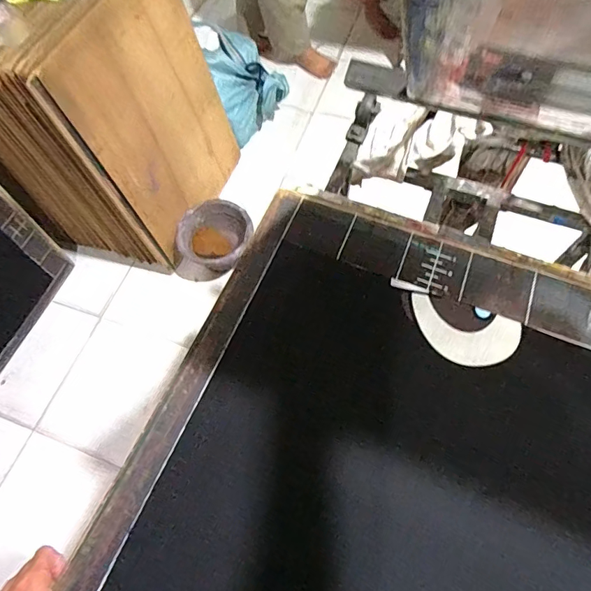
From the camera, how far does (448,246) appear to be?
731 mm

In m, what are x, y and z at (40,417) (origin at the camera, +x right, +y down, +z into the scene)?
(-0.827, 0.391, 1.409)

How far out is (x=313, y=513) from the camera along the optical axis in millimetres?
573

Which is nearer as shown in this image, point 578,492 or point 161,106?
point 578,492

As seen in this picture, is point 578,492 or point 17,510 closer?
point 578,492

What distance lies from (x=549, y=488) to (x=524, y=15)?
0.556 meters

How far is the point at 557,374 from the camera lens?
648 millimetres

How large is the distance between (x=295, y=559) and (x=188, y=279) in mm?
1160

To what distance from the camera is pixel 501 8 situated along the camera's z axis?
31.6cm

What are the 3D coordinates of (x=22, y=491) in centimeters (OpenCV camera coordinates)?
(-82.9, 59.0, 133.0)

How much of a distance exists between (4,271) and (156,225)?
1.660 feet

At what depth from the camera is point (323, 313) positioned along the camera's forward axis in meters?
0.687

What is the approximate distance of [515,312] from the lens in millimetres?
679

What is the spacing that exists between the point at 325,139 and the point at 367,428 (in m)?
1.582

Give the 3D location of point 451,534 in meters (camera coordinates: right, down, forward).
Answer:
(0.193, 0.295, 0.565)

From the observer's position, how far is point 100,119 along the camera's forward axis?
3.566 feet

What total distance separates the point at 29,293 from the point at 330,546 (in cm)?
139.0

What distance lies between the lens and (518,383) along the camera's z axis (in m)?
0.642

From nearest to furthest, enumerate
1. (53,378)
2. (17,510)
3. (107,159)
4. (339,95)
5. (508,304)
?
(508,304) < (107,159) < (17,510) < (53,378) < (339,95)

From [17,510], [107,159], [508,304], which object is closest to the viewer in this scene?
[508,304]

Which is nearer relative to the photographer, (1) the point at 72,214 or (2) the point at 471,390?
(2) the point at 471,390

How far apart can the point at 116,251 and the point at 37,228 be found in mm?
283

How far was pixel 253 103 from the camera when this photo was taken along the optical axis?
179.5 cm
